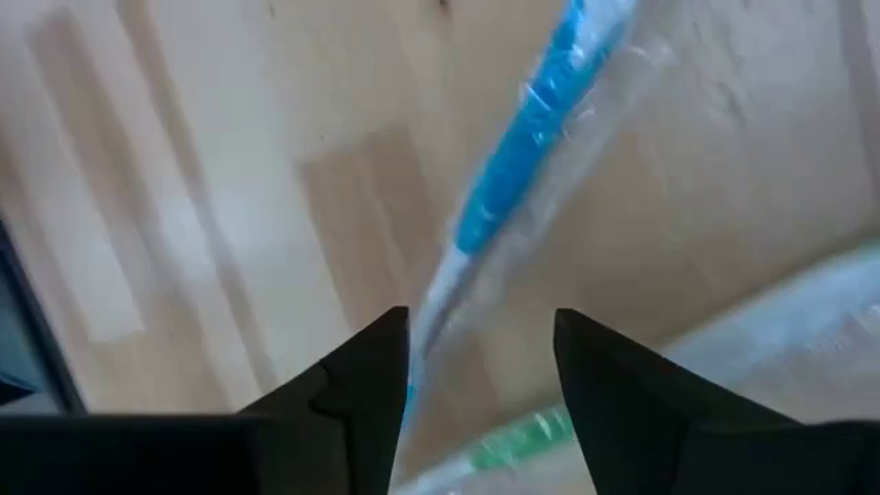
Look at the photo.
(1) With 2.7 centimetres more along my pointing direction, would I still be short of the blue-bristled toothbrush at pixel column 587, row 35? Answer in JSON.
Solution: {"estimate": false}
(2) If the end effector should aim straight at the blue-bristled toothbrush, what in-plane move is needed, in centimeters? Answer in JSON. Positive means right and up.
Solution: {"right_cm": 2.2, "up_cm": 6.6}
